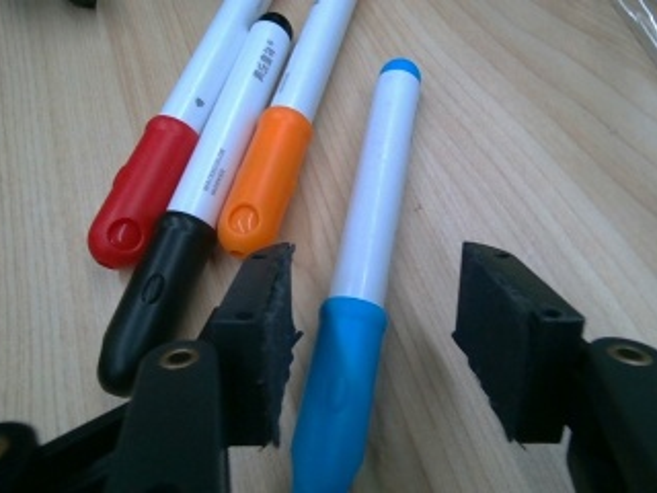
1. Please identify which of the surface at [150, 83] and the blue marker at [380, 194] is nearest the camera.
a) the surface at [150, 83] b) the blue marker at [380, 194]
b
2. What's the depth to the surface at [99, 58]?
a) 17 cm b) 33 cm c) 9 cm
a
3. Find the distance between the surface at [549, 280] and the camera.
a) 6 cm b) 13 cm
b
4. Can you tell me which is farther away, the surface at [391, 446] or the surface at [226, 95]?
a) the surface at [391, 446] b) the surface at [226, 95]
b
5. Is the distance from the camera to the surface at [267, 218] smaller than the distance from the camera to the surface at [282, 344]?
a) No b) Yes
a
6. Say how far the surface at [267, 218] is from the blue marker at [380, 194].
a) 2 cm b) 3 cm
b
